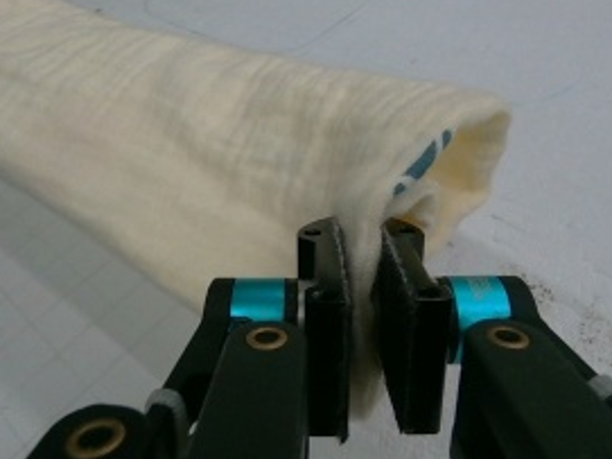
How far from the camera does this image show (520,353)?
0.214 feet

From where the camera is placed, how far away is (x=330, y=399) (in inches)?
3.09

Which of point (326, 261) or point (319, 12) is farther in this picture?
point (319, 12)

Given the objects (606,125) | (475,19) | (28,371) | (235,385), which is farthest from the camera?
(475,19)

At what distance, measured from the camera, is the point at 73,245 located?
20.0cm

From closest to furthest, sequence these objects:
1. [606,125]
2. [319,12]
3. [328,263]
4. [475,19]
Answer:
1. [328,263]
2. [606,125]
3. [475,19]
4. [319,12]

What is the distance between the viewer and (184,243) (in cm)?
15.5

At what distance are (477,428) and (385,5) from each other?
284mm

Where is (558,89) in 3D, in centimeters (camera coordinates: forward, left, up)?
(23.0, -11.8, 6.5)

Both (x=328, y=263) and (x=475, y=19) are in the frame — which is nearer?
(x=328, y=263)

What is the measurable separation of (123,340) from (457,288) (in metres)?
0.127

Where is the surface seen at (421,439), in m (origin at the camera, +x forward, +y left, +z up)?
(0.137, -0.033, -0.059)

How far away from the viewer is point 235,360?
63 millimetres

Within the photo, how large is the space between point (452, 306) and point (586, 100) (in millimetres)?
191

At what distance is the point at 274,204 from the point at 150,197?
4.6 cm

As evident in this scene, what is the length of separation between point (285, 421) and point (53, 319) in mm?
155

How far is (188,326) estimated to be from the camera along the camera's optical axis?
6.66 inches

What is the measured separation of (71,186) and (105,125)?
0.025 m

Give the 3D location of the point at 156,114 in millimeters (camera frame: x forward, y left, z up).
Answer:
(165, 50, 38)

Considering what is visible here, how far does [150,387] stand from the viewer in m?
0.156

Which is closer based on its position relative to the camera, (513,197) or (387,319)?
(387,319)

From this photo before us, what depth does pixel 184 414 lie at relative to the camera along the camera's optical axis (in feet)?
0.209

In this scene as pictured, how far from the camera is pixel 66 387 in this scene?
0.160 metres
